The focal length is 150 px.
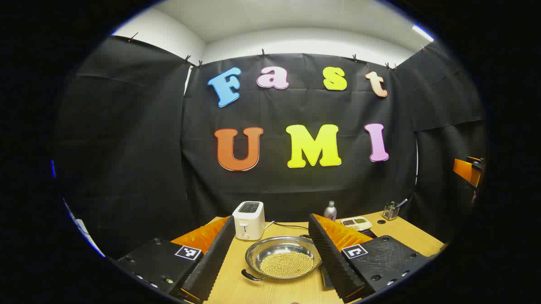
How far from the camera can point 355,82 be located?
0.910m

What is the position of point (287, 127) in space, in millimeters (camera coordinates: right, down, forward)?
(109, -176, 918)

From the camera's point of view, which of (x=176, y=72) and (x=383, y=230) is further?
(x=176, y=72)

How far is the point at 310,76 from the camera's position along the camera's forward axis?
0.947 m

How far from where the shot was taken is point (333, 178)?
84.6 cm

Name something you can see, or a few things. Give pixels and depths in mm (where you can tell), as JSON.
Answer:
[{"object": "table", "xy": [267, 297]}, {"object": "pot", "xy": [283, 263], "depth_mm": 380}]

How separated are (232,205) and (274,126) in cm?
64.6

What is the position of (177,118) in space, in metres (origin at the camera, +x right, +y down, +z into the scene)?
(-0.662, -0.269, 0.851)

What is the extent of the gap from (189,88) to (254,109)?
0.624m

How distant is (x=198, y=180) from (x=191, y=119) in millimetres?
500

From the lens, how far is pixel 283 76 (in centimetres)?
95.8

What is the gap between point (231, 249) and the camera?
0.468 m

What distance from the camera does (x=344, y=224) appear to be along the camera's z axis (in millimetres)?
590

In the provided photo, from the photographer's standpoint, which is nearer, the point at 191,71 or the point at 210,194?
the point at 210,194

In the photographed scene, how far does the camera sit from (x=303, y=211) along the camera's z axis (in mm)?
834

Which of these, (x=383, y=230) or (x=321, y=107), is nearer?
(x=383, y=230)

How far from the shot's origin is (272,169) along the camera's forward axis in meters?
0.890

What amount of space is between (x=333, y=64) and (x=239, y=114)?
94.5 cm
